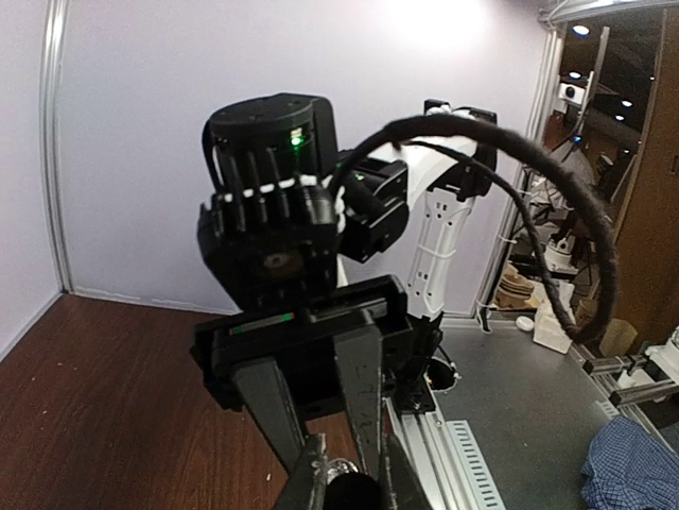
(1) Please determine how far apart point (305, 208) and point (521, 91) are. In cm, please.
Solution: 73.9 centimeters.
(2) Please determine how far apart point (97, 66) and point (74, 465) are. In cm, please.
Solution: 69.7 centimeters.
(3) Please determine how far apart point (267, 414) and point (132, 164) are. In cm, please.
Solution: 67.9 centimeters.
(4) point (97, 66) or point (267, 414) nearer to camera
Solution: Point (267, 414).
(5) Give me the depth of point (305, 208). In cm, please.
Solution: 8.3 centimeters.
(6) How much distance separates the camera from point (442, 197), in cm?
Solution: 46.2 centimeters.
